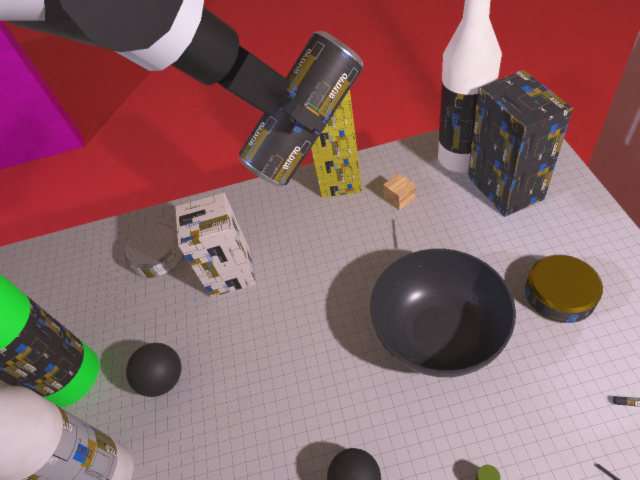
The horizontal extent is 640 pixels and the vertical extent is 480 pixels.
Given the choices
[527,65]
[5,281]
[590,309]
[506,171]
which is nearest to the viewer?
[5,281]

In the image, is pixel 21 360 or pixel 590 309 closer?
pixel 21 360

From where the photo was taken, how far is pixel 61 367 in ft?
1.967

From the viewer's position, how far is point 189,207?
64.8 centimetres

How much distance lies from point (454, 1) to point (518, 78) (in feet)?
6.185

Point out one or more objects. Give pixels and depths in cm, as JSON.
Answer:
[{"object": "box", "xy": [516, 141], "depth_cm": 61.6}]

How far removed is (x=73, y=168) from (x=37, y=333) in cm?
158.3

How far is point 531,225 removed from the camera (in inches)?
27.78

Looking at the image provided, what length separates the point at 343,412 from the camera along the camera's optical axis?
1.917ft

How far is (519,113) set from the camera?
1.987 ft

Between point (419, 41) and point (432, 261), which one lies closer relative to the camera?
point (432, 261)

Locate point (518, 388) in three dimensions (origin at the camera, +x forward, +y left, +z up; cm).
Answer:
(57.1, -23.1, -17.3)

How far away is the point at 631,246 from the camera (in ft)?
2.167

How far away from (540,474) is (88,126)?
84.10 inches

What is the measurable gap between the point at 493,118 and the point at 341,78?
0.309 metres

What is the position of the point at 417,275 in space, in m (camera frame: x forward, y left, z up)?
(0.647, -0.129, -0.047)

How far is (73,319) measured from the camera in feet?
2.386

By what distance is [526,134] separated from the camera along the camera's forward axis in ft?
1.968
